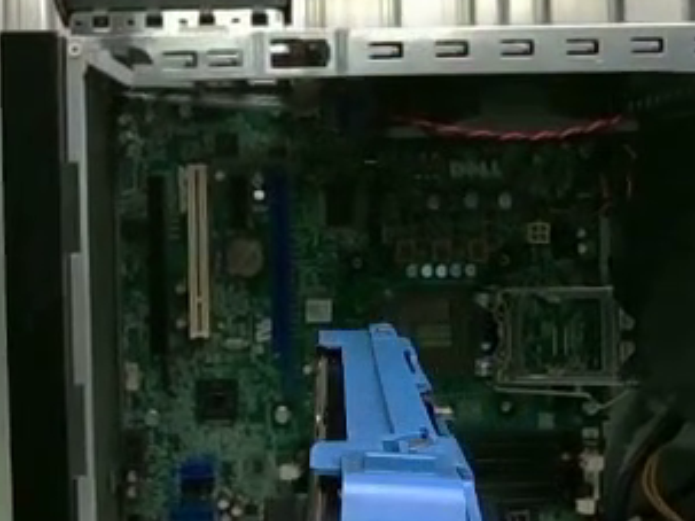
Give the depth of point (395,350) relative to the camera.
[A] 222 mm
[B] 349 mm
[A] 222 mm
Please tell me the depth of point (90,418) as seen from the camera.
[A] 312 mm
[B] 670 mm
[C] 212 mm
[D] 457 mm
[A] 312 mm
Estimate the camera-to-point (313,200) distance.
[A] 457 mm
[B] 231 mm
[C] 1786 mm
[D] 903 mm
[A] 457 mm
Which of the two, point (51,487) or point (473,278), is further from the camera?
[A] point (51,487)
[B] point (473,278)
[B] point (473,278)
